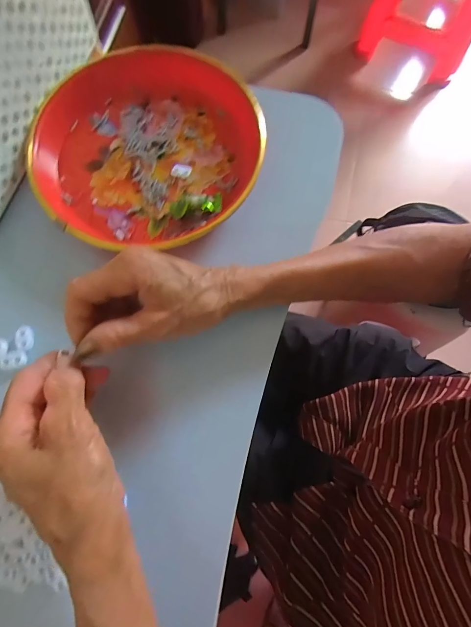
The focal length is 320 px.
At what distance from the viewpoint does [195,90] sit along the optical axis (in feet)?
1.10

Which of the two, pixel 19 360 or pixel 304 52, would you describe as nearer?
pixel 19 360

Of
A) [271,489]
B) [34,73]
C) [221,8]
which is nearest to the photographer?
[34,73]

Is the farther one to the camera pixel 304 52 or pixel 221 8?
pixel 221 8

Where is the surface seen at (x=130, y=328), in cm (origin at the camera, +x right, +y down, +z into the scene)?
(-7.1, 1.0, 21.7)

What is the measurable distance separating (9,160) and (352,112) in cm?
141.0

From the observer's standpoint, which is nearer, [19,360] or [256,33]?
[19,360]

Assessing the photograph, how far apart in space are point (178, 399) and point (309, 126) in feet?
1.06

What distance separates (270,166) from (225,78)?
113 mm

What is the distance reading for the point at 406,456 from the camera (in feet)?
0.94

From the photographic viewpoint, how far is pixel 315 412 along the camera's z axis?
390 millimetres

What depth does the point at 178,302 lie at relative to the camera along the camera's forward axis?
21.9 cm

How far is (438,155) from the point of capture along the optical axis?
1657mm

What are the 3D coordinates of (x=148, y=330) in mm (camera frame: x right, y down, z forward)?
(-59, 12, 219)

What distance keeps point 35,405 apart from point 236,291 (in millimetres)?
151

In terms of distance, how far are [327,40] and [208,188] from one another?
1.42 metres

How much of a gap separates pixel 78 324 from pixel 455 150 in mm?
2076

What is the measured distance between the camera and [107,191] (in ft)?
1.03

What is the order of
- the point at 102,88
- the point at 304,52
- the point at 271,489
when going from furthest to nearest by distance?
the point at 304,52
the point at 271,489
the point at 102,88

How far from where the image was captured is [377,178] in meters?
1.73

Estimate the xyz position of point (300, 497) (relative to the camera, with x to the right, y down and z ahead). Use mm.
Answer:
(72, 202, 353)

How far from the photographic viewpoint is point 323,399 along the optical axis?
38.5 centimetres

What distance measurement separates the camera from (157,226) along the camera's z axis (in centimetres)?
30.7
